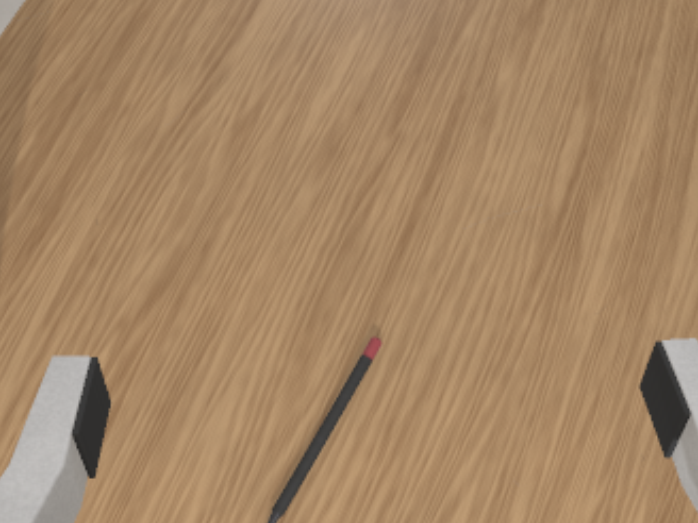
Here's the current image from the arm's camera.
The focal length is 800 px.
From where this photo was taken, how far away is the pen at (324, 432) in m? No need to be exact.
0.42
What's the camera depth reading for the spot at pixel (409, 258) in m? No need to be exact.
0.46
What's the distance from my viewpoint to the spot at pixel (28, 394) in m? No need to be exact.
0.42
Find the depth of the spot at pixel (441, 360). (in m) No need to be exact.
0.45
